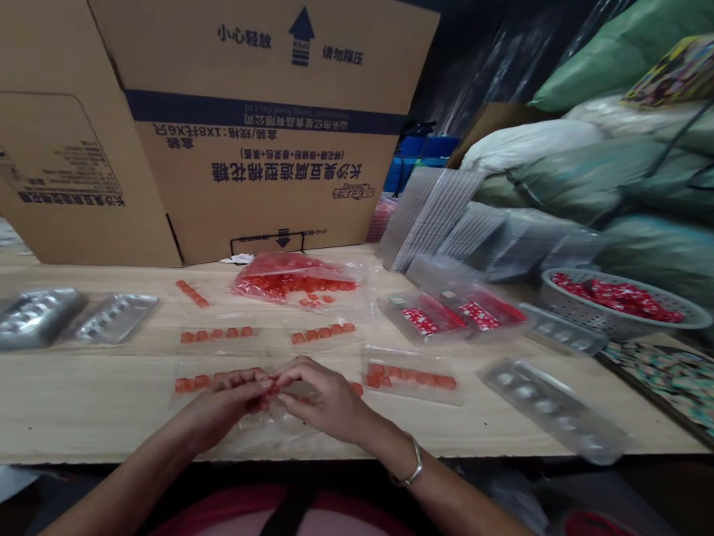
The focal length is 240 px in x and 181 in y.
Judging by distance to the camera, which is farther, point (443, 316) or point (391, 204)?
point (391, 204)

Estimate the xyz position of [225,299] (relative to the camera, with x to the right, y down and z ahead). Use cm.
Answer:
(-30.2, 9.8, 48.7)

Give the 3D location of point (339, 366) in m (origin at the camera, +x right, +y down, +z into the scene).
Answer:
(-0.034, 0.229, 0.422)

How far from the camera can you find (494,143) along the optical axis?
1.287 meters

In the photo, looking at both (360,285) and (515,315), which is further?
(360,285)

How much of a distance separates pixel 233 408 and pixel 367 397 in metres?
0.228

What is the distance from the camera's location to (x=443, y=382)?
44.2 cm

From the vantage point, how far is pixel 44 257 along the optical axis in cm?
43.2

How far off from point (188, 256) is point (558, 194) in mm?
1281

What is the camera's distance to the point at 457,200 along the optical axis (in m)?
0.661

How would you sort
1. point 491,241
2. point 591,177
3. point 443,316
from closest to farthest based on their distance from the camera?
point 443,316 → point 491,241 → point 591,177

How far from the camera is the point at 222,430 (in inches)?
8.85

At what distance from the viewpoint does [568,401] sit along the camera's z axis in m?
0.488

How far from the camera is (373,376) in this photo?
0.407m

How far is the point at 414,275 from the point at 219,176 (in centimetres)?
63.1

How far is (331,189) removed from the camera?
683 millimetres

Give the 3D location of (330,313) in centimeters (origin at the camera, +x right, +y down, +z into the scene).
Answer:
(-6.1, 13.2, 52.4)

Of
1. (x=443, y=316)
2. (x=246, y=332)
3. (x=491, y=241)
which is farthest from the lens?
(x=491, y=241)

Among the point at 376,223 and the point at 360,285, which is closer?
the point at 360,285

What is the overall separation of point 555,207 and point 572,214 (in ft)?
0.203

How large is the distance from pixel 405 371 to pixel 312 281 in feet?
1.056

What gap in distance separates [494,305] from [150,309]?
0.723 metres

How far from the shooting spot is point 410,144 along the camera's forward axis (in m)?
1.661
